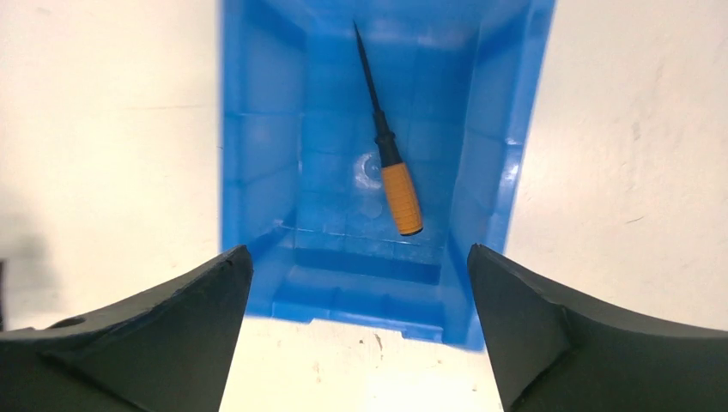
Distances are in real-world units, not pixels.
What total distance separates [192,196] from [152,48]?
0.13 metres

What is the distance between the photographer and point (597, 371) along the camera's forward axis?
0.07 m

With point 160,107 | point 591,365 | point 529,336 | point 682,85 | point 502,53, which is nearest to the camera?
point 591,365

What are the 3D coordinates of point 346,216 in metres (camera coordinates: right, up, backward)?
(-0.016, -0.006, -0.323)

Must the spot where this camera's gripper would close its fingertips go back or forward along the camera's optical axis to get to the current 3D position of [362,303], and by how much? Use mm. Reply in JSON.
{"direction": "forward", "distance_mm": 145}

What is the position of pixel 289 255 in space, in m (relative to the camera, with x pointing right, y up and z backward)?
(-0.064, -0.039, -0.317)

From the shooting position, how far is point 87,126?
34.1 centimetres

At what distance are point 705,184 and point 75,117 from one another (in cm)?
54.3

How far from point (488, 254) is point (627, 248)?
246 millimetres

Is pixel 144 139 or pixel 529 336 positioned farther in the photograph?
pixel 144 139

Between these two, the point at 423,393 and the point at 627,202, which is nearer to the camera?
the point at 627,202

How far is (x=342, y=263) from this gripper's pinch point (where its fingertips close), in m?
0.18

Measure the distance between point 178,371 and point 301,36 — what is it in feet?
0.84

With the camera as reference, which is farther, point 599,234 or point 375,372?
point 375,372

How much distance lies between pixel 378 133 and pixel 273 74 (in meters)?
0.10

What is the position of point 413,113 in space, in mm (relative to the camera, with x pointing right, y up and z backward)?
(39, 77, -300)

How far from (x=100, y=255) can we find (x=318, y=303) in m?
0.24

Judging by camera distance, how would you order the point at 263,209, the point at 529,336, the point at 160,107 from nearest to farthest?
1. the point at 529,336
2. the point at 263,209
3. the point at 160,107

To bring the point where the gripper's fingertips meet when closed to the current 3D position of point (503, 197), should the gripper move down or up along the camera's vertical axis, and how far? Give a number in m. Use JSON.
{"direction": "up", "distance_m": 0.024}

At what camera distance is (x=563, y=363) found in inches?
3.16

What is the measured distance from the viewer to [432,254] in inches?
12.59

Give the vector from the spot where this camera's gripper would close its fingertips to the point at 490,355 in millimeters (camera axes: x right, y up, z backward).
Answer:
(45, -33, 22)

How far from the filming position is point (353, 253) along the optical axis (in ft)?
1.08

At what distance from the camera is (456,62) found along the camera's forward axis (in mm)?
288

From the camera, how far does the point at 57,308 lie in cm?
38.1

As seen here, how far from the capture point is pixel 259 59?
222 millimetres

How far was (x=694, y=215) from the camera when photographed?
29.4cm
